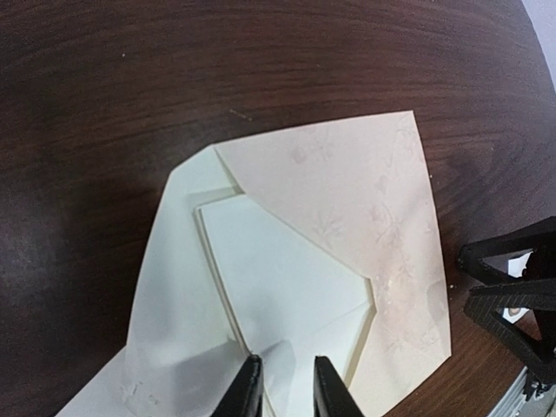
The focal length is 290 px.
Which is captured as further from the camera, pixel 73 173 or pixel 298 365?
pixel 298 365

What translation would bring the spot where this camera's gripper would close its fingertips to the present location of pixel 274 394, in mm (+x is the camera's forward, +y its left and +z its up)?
(20, 6, -26)

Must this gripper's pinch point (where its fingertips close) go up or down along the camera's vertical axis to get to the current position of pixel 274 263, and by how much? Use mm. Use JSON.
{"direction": "up", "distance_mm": 35}

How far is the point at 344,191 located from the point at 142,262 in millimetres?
88

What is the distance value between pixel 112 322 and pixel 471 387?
0.878 feet

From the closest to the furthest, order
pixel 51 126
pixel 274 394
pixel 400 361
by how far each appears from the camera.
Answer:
pixel 51 126
pixel 274 394
pixel 400 361

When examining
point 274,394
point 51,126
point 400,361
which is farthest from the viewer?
point 400,361

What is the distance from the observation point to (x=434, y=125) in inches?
6.11

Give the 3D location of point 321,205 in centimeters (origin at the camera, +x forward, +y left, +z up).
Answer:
(12.2, -1.5, 0.5)

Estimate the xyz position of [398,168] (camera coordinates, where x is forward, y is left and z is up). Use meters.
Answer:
(0.141, -0.057, 0.025)

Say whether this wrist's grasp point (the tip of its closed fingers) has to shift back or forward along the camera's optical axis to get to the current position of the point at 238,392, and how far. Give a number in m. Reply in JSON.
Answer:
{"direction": "back", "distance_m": 0.025}

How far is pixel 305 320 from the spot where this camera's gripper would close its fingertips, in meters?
0.028

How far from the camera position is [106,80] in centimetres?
8.7

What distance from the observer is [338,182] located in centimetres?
12.5

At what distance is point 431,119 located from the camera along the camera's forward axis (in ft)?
0.506

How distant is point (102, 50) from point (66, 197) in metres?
0.058

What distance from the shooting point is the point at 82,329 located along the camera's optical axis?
8.4cm

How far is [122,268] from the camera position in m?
0.092

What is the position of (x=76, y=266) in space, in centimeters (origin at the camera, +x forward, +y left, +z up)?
(8.4, 7.4, -1.7)

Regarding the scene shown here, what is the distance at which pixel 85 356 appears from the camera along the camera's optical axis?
8.4 cm

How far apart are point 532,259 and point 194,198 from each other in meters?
0.203

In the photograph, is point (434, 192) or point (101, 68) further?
point (434, 192)

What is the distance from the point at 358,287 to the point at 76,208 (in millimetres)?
121

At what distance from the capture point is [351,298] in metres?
0.128

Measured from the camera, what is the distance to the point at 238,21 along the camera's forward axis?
107mm

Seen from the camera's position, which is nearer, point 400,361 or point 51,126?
point 51,126

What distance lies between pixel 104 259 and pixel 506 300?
174mm
